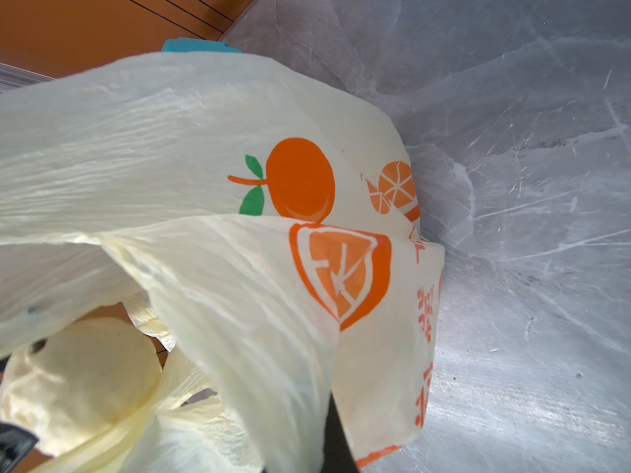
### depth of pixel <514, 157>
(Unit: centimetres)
About 23.1 cm from the camera.

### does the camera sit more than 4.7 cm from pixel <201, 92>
Yes

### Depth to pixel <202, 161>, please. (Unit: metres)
Somewhere near 0.112 m.

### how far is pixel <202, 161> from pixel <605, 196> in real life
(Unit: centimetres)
Around 27.5 cm, point to point.

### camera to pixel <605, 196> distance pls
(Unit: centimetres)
I'd say 19.8 cm.

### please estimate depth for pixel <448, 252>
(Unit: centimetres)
26.5 cm.

